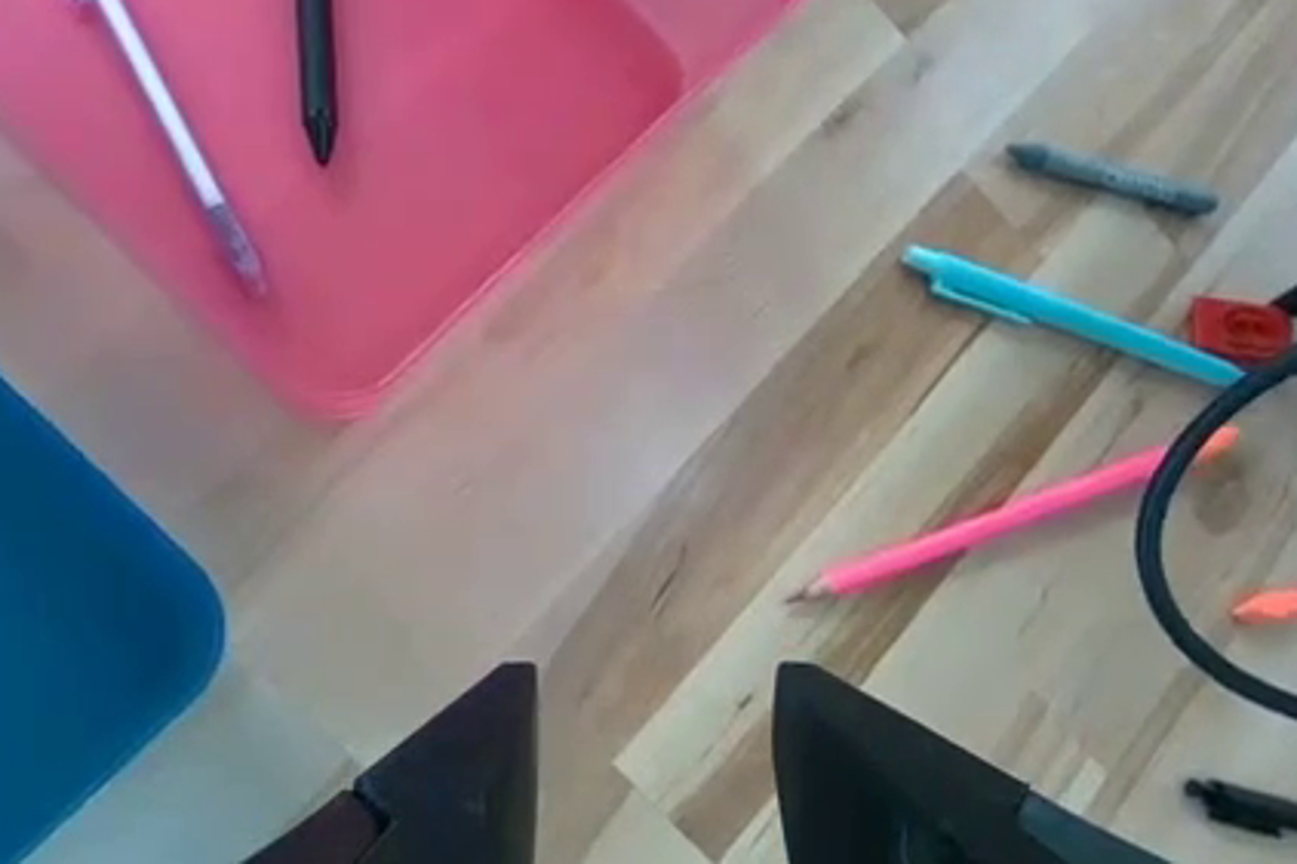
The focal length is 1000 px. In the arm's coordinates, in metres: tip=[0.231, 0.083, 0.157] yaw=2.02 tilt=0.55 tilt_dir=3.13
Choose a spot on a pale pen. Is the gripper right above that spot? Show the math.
Pale pen: at (161, 118)
Going straight down, the gripper lands at: (455, 695)
Error right in the image ≈ -0.083 m
Error up in the image ≈ 0.155 m
Image right, in the arm's axes = (cos(yaw), sin(yaw)) = (cos(2.02), sin(2.02)) = (-0.434, 0.901)
Image up, in the arm's axes = (-sin(yaw), cos(yaw)) = (-0.901, -0.434)
Move = error right × image right + error up × image up = -0.083 × (-0.434, 0.901) + 0.155 × (-0.901, -0.434) = (-0.104, -0.142) m
Goal = tip + move = (0.231, 0.083) + (-0.104, -0.142) = (0.127, -0.059) m
Distance to move = √((-0.104)² + (-0.142)²) = 0.176 m
Lined up (within 0.02 m)? 0.176 ≥ 0.02, so no
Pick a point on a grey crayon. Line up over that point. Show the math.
Grey crayon: at (1123, 182)
Going straight down, the gripper lands at: (455, 695)
Error right in the image ≈ 0.238 m
Error up in the image ≈ 0.180 m
Image right, in the arm's axes = (cos(yaw), sin(yaw)) = (cos(2.02), sin(2.02)) = (-0.434, 0.901)
Image up, in the arm's axes = (-sin(yaw), cos(yaw)) = (-0.901, -0.434)
Move = error right × image right + error up × image up = 0.238 × (-0.434, 0.901) + 0.180 × (-0.901, -0.434) = (-0.265, 0.136) m
Goal = tip + move = (0.231, 0.083) + (-0.265, 0.136) = (-0.034, 0.219) m
Distance to move = √((-0.265)² + 0.136²) = 0.298 m
Lined up to begin with (within 0.02 m)? 0.298 ≥ 0.02, so no
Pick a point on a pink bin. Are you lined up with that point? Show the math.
Pink bin: at (484, 207)
Going straight down, the gripper lands at: (455, 695)
Error right in the image ≈ 0.006 m
Error up in the image ≈ 0.142 m
Image right, in the arm's axes = (cos(yaw), sin(yaw)) = (cos(2.02), sin(2.02)) = (-0.434, 0.901)
Image up, in the arm's axes = (-sin(yaw), cos(yaw)) = (-0.901, -0.434)
Move = error right × image right + error up × image up = 0.006 × (-0.434, 0.901) + 0.142 × (-0.901, -0.434) = (-0.131, -0.056) m
Goal = tip + move = (0.231, 0.083) + (-0.131, -0.056) = (0.100, 0.027) m
Distance to move = √((-0.131)² + (-0.056)²) = 0.142 m
Lined up (within 0.02 m)? 0.142 ≥ 0.02, so no
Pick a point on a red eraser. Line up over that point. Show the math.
Red eraser: at (1240, 327)
Going straight down, the gripper lands at: (455, 695)
Error right in the image ≈ 0.285 m
Error up in the image ≈ 0.130 m
Image right, in the arm's axes = (cos(yaw), sin(yaw)) = (cos(2.02), sin(2.02)) = (-0.434, 0.901)
Image up, in the arm's axes = (-sin(yaw), cos(yaw)) = (-0.901, -0.434)
Move = error right × image right + error up × image up = 0.285 × (-0.434, 0.901) + 0.130 × (-0.901, -0.434) = (-0.241, 0.200) m
Goal = tip + move = (0.231, 0.083) + (-0.241, 0.200) = (-0.010, 0.283) m
Distance to move = √((-0.241)² + 0.200²) = 0.313 m
Lined up to begin with (within 0.02 m)? 0.313 ≥ 0.02, so no
